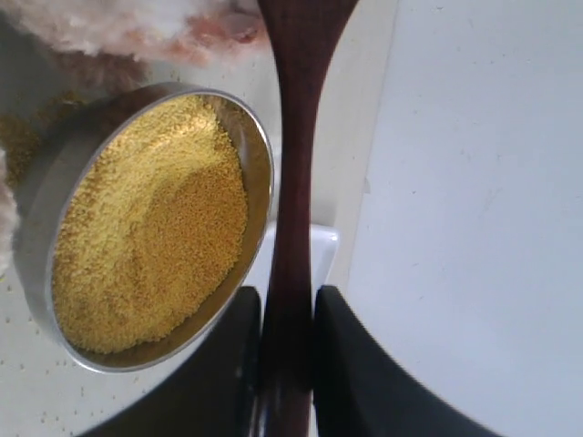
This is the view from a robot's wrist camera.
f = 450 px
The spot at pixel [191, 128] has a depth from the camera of 21.9 cm.
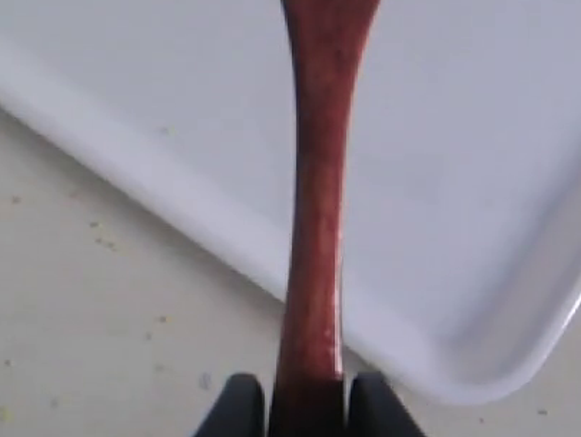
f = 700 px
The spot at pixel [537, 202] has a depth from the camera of 23.2 cm.
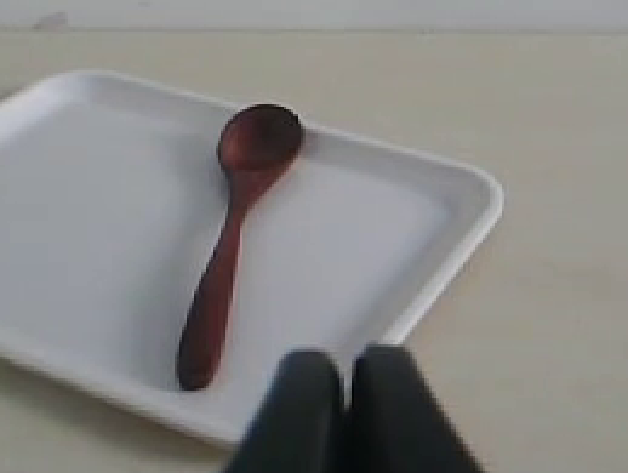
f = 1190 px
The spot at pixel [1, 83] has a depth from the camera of 64.2 cm.
